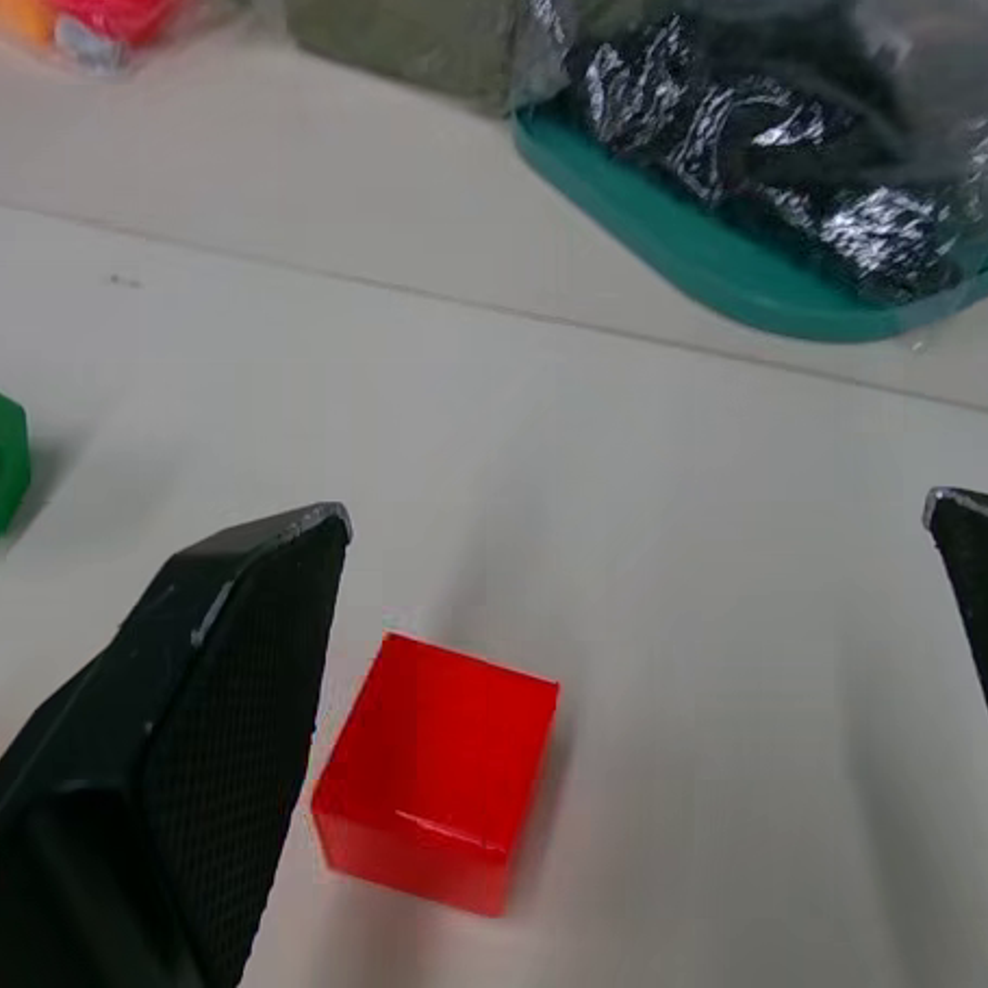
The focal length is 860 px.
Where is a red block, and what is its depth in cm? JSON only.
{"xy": [437, 800], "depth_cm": 11.7}
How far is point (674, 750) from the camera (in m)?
0.154
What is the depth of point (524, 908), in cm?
13.3
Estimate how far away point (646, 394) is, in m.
0.230
